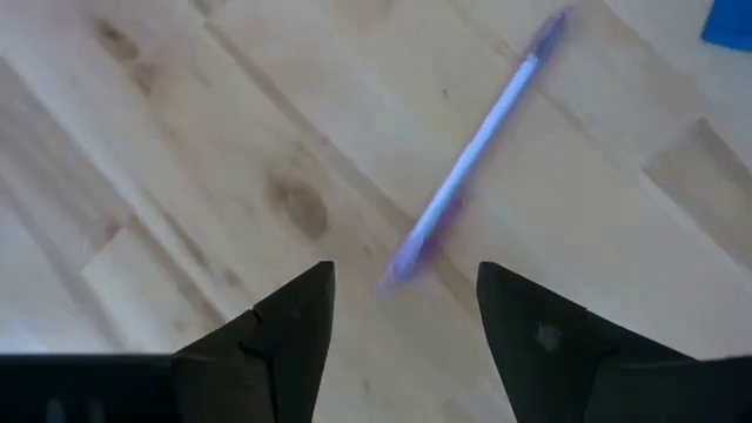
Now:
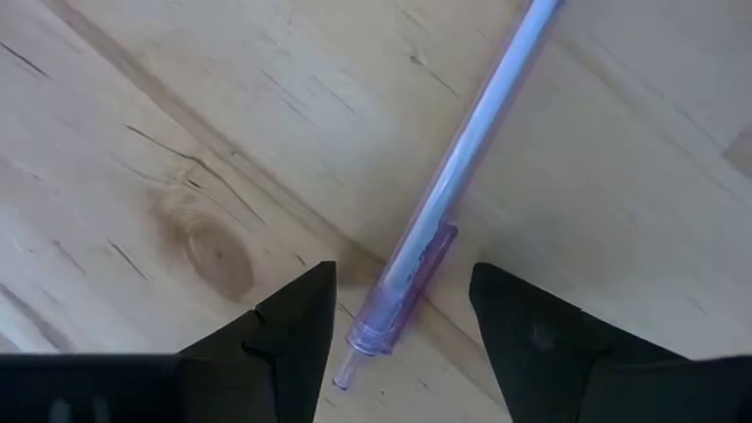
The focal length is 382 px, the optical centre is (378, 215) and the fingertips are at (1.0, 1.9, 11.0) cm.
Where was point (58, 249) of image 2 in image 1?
[207, 195]
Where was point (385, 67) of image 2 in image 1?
[426, 96]
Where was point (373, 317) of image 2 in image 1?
[402, 256]
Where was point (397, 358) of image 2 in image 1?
[416, 285]
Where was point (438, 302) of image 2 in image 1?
[447, 251]
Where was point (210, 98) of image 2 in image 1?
[313, 106]
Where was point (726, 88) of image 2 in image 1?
[646, 130]
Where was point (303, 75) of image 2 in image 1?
[373, 99]
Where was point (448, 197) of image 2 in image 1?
[458, 185]
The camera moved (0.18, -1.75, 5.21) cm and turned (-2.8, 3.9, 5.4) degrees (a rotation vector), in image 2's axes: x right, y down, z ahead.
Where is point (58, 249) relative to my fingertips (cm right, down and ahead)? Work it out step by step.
Match in image 1: (207, 195)
Lens distortion: small
Without the rotation = (207, 195) rotated by (2.8, -3.9, -5.4) degrees = (172, 193)
Shift in x = 172 - 58 = 114 px
Pixels from centre = 172 - 378 = -206 px
Depth = (focal length * move right - pixels from centre * move ahead) / shift = (382 * 0.18 - (-206) * 5.21) / 114 = (68.76 - (-1073.26)) / 114 = 1142.02 / 114 = 10.0 cm
Right of the camera = (x - centre x) * depth / focal length = (58 - 378) * 10.0 / 382 = -8.4 cm
Down from the camera = (y - centre y) * depth / focal length = (249 - 215) * 10.0 / 382 = 0.9 cm
From the fingertips = (right, down, depth) - fingertips = (-8.4, 0.9, 10.0) - (1.0, 1.9, 11.0) = (-9.4, -1.0, -1.0) cm
Between the fingers? no
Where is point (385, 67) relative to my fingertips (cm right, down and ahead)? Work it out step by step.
Match in image 1: (426, 96)
Lens distortion: small
Without the rotation = (426, 96) rotated by (2.8, -3.9, -5.4) degrees = (388, 73)
Shift in y = 73 - 67 = 6 px, too small to triangulate
Estimated depth ~ 9.3 cm
Right of the camera = (x - centre x) * depth / focal length = (385 - 378) * 9.3 / 382 = 0.2 cm
Down from the camera = (y - centre y) * depth / focal length = (67 - 215) * 9.3 / 382 = -3.6 cm
From the fingertips = (right, down, depth) - fingertips = (0.2, -3.6, 9.3) - (1.0, 1.9, 11.0) = (-0.8, -5.5, -1.7) cm
Between the fingers? no
